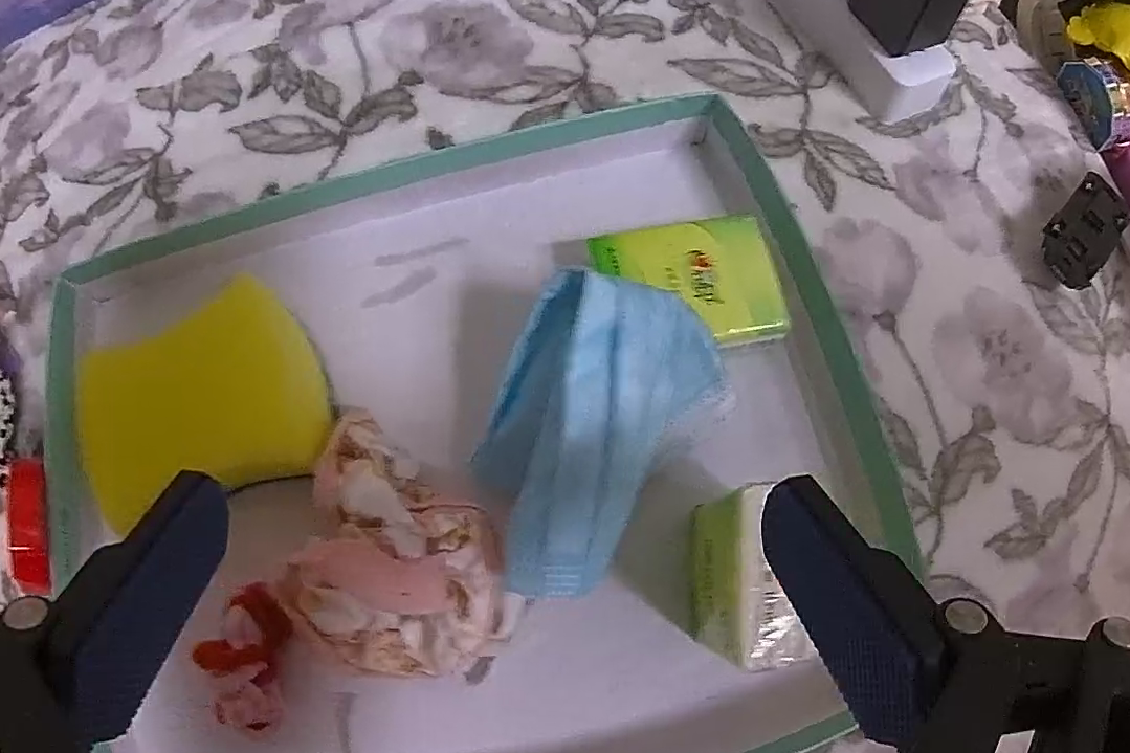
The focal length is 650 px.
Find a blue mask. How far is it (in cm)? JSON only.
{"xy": [614, 360], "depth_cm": 18.0}
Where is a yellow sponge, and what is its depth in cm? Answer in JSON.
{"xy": [224, 393], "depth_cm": 20.3}
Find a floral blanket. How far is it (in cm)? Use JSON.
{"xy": [393, 24], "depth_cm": 31.0}
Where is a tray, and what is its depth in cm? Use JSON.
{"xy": [411, 270], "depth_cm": 24.8}
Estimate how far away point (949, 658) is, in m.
0.06
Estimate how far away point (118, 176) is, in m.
0.29
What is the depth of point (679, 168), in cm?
25.5
